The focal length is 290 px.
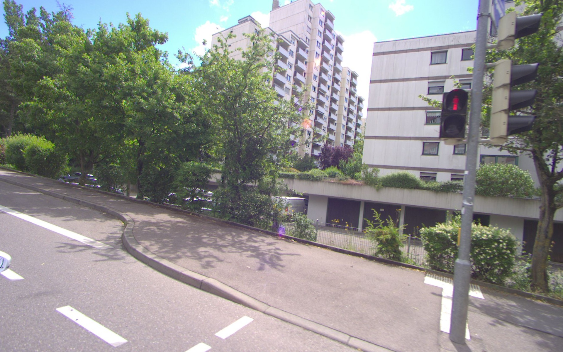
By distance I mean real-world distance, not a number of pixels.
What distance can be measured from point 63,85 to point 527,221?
2497 cm

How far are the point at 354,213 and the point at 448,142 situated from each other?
1847 centimetres

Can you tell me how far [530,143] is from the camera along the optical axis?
5.22 metres

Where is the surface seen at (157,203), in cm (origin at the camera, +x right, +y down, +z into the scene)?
(-493, 75, 1139)

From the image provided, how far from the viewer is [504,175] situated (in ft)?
55.8

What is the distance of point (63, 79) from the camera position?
11.5 metres

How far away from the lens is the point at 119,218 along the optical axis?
7.87m

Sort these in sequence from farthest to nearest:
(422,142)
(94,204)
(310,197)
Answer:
1. (422,142)
2. (310,197)
3. (94,204)

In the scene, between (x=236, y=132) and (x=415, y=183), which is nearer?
(x=236, y=132)

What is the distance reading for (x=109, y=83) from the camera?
10.2m

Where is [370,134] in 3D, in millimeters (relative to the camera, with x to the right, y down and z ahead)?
(8796, -4728, 28978)

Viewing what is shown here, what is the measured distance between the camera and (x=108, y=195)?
472 inches

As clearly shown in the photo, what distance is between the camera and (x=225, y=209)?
31.6ft

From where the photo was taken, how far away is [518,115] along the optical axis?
9.80ft

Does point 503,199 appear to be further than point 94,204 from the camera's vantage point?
Yes

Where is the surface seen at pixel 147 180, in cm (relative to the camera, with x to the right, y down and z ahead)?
(-522, -14, 1114)

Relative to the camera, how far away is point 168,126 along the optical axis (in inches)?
404

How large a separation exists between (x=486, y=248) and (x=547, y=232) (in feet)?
3.85

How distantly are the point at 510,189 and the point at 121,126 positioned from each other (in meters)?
19.8

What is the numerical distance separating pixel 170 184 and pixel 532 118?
11416 mm

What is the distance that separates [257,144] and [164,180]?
4.58m

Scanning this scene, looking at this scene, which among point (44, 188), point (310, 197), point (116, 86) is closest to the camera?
point (116, 86)

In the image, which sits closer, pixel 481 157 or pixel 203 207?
pixel 481 157
